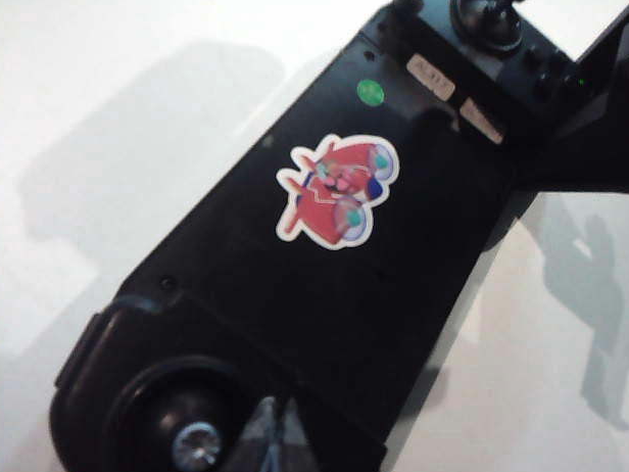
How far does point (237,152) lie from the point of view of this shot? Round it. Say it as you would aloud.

seven inches

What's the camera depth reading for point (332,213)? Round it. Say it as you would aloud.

six inches

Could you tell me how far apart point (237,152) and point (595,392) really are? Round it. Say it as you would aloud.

seven inches

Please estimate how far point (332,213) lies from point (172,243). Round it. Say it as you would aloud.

two inches

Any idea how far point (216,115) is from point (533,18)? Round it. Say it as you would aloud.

seven inches

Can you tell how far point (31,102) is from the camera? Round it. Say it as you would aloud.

six inches

